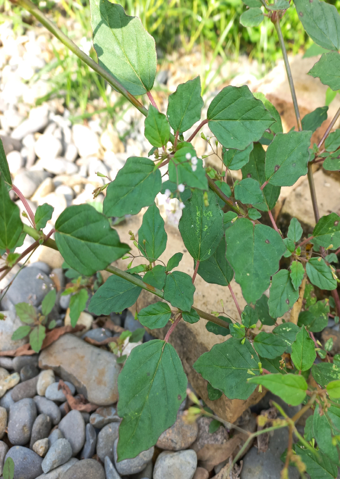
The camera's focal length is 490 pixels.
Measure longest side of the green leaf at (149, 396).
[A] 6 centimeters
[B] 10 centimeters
[A]
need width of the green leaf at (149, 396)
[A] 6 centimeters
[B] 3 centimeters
[B]
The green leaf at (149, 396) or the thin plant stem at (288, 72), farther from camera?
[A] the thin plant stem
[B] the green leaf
[A]
